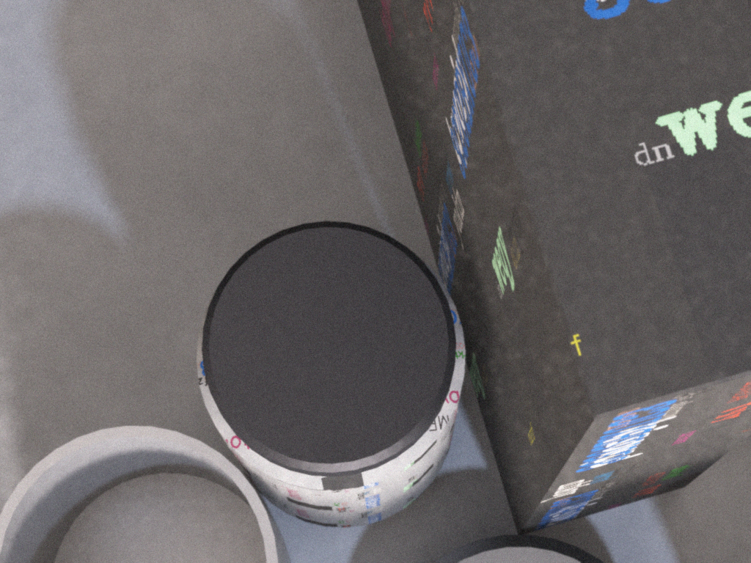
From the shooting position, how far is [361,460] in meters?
0.61

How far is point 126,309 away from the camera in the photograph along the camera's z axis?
768 millimetres

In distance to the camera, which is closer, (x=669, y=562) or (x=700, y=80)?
(x=700, y=80)

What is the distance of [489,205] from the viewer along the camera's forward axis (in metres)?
0.54

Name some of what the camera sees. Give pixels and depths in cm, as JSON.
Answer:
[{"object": "jar", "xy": [333, 372], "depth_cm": 61.3}]

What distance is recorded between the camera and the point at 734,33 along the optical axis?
47.5 centimetres

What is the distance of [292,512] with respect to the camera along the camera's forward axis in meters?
0.73

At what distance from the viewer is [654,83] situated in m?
0.47

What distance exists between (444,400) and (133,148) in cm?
20.0

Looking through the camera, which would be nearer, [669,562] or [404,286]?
[404,286]

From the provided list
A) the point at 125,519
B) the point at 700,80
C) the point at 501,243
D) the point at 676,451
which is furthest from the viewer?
the point at 125,519

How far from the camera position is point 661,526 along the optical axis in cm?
75.4

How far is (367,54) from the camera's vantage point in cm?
78.2

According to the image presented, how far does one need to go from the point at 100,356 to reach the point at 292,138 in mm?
93

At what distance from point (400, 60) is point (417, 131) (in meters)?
0.02

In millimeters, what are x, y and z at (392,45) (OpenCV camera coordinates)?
(5, -67, 690)

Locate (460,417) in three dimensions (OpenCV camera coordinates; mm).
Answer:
(27, 43, 761)

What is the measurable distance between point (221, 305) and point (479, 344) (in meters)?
0.10
